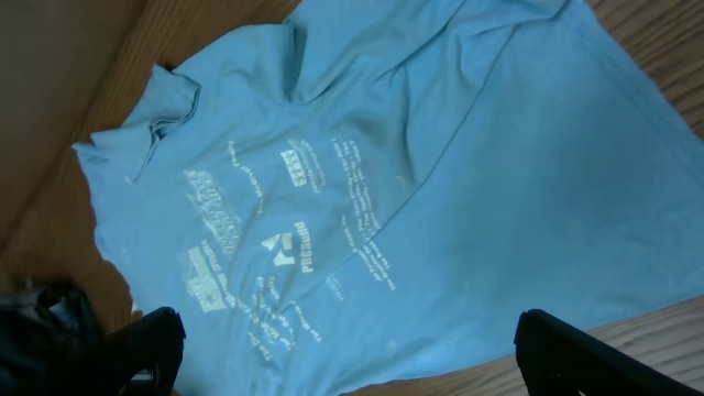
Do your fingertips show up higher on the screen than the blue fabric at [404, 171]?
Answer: No.
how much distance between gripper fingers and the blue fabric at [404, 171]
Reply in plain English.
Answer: Right now, the blue fabric is 9.6 in from the gripper tips.
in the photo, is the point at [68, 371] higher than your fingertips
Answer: No.
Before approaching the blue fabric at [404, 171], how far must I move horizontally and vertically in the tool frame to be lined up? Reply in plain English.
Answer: In the tool frame, pointing the fingers straight at the blue fabric at [404, 171] calls for a shift of 1.9 in right and 1.7 in down.
